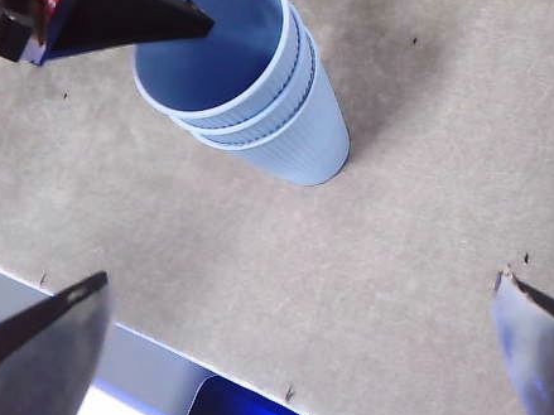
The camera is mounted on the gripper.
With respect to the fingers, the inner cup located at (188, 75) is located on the left.
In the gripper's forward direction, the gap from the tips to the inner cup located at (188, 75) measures 18 centimeters.
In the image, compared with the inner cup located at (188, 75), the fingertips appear lower.
